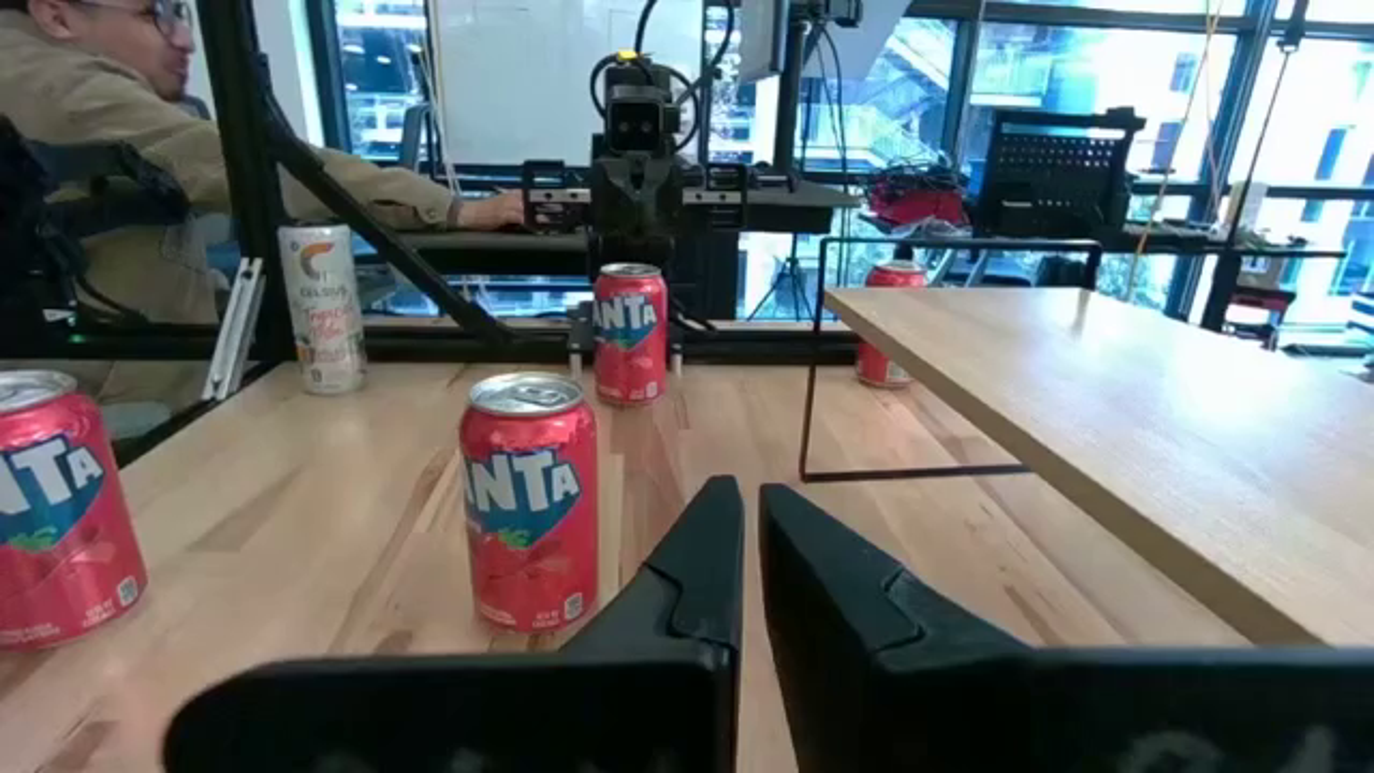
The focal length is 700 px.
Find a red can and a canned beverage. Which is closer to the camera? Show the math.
Red can: at (74, 576), depth ≈ 32.4 cm
Canned beverage: at (316, 248), depth ≈ 59.4 cm
Compare the depths: 32.4 < 59.4
Answer: red can
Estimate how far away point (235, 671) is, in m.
0.323
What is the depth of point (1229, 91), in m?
2.734
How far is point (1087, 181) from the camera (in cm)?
171.1
